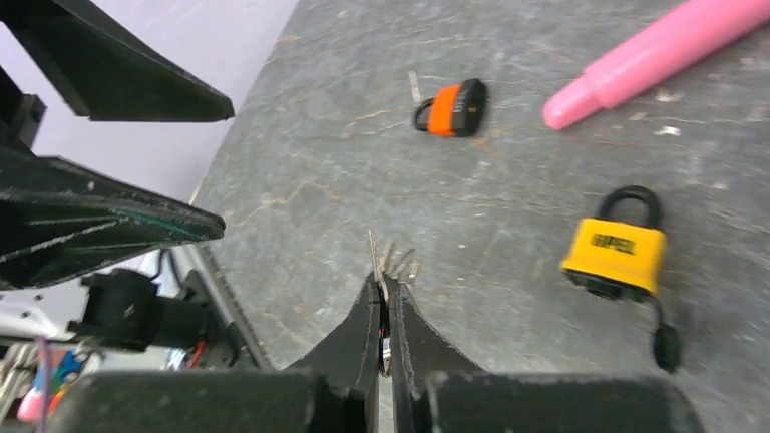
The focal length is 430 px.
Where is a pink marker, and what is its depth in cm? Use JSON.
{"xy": [704, 24], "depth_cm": 23.9}
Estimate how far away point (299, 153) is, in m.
0.54
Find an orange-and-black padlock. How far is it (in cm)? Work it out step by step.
Position in the image: (450, 114)
Opposite edges: (450, 86), (450, 135)
Apparent size = 135 − 86 = 49 px
Real size ≈ 4.3 cm
Depth = focal length × real size / apparent size = 430 × 4.3 / 49 = 37.7 cm
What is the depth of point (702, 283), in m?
0.23
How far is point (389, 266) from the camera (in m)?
0.38
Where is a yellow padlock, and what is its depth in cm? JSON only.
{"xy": [613, 261], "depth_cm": 23.6}
